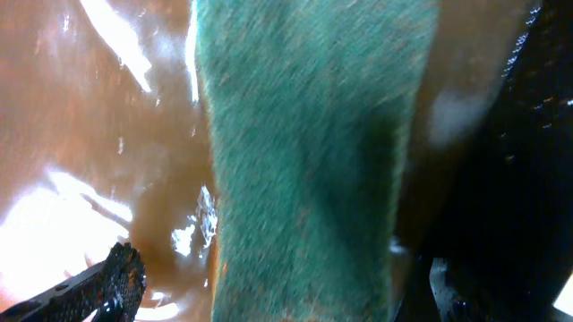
Prompt: Is the spot at x=54, y=309 more in the foreground than the spot at x=148, y=81?
Options: No | Yes
Response: Yes

Prompt: Which is closer: the spot at x=62, y=122, the spot at x=414, y=260?
Options: the spot at x=414, y=260 | the spot at x=62, y=122
Response: the spot at x=62, y=122

Prompt: How far from the spot at x=414, y=260 is the spot at x=176, y=70?
Options: 21 cm | 11 cm
Response: 11 cm

Prompt: I'd like the distance from the camera to the spot at x=127, y=45.
Options: 8 cm | 24 cm | 40 cm | 14 cm
Response: 8 cm

